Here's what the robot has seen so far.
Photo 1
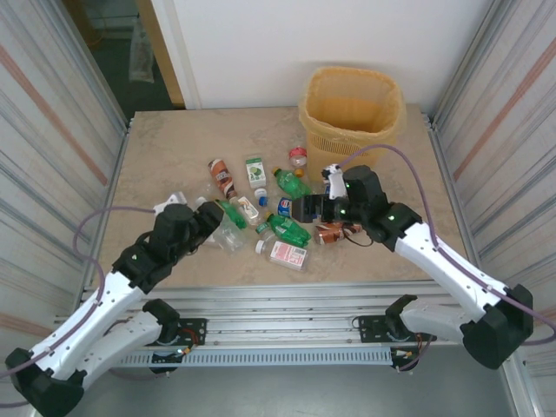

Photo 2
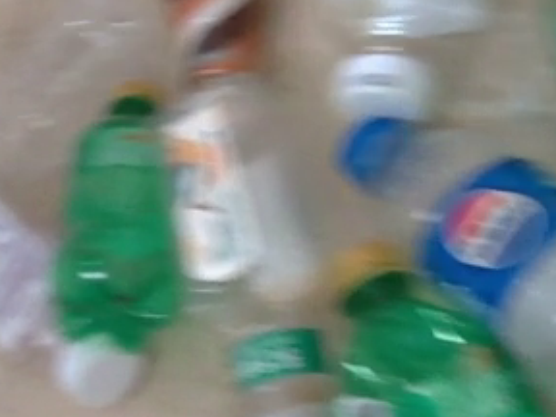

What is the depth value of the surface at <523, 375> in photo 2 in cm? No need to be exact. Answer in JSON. {"answer_cm": 27}
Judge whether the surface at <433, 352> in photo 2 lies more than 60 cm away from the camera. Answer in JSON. {"answer": false}
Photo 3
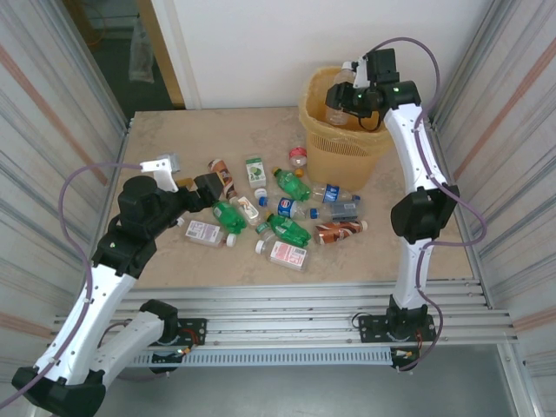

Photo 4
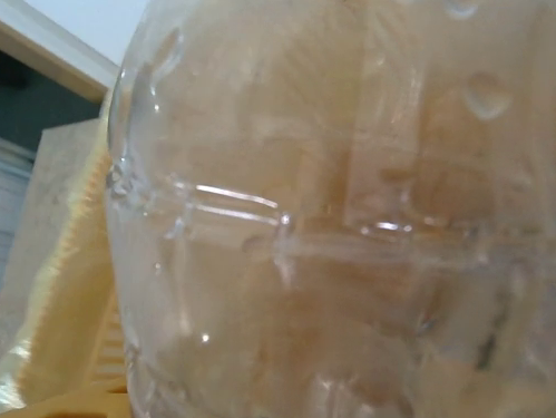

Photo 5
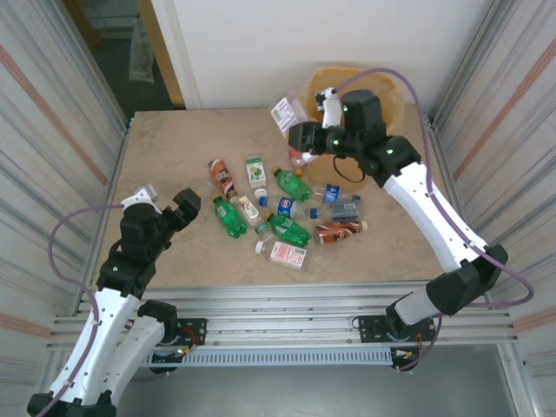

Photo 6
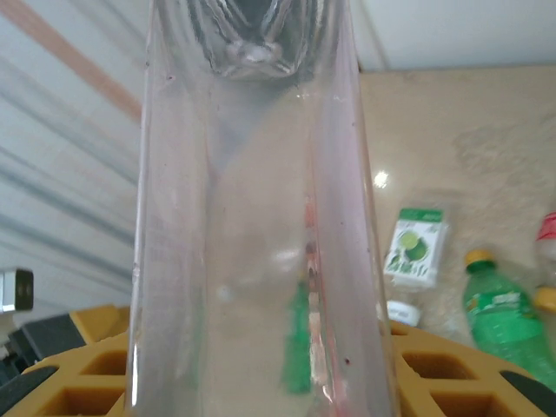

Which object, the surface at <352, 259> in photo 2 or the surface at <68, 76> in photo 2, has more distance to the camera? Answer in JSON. {"answer": "surface at <68, 76> in photo 2"}
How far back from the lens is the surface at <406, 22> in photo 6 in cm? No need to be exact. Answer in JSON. {"answer_cm": 58}
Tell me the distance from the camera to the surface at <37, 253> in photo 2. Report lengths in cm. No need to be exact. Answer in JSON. {"answer_cm": 39}
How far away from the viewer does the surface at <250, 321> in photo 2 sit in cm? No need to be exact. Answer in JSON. {"answer_cm": 31}
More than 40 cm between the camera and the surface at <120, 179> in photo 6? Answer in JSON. {"answer": true}
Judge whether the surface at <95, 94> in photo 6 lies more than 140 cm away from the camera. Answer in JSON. {"answer": false}
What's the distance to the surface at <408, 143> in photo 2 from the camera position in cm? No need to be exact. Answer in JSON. {"answer_cm": 33}
